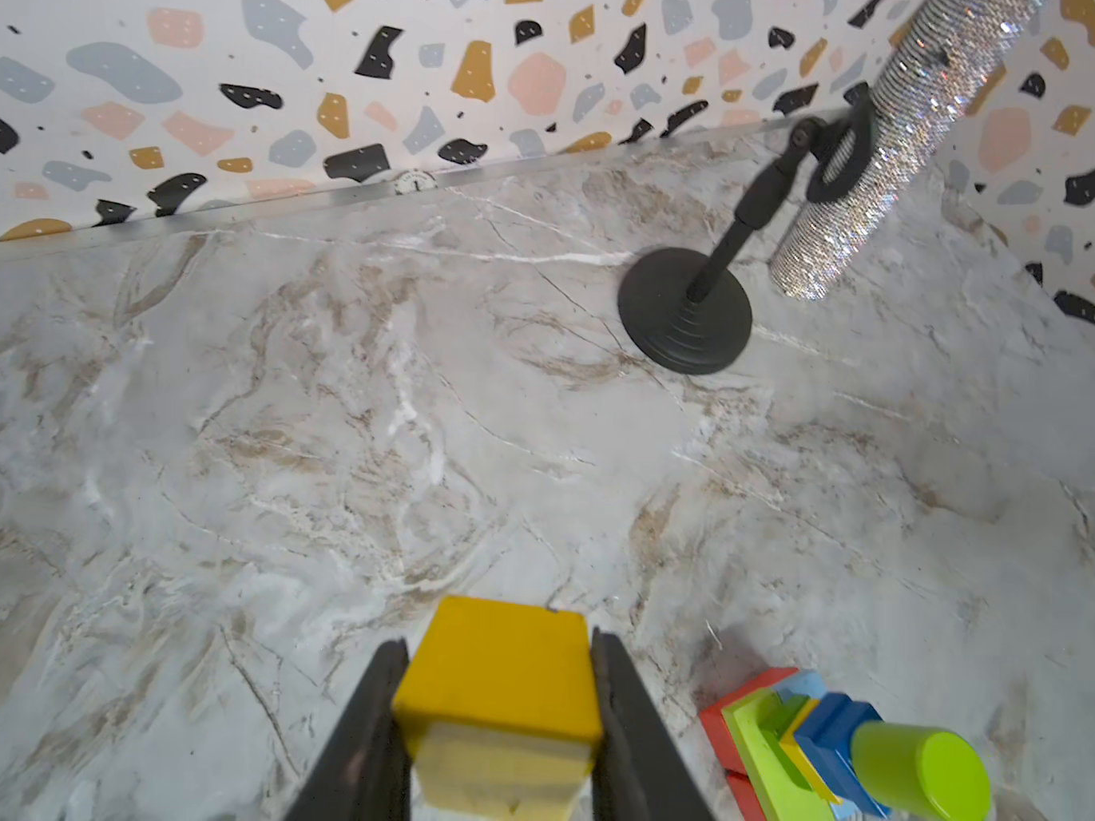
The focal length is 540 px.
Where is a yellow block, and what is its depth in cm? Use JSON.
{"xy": [496, 706], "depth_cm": 7.7}
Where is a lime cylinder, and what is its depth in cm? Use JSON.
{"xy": [917, 766], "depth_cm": 20.8}
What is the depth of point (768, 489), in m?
0.407
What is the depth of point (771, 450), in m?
0.421
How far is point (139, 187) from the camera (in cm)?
43.6
